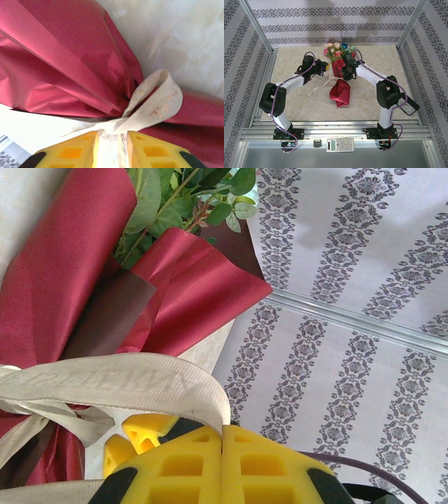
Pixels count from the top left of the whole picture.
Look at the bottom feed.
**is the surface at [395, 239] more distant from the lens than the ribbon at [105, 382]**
Yes.

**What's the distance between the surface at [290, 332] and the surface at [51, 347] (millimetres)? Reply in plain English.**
Straight-line distance, the surface at [290, 332] to the surface at [51, 347]: 670 mm.

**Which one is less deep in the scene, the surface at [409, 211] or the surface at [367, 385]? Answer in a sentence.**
Of the surface at [409, 211] and the surface at [367, 385], the camera is closer to the surface at [409, 211].

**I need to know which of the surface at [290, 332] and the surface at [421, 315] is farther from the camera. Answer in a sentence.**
As for the surface at [290, 332] and the surface at [421, 315], the farther away is the surface at [290, 332].

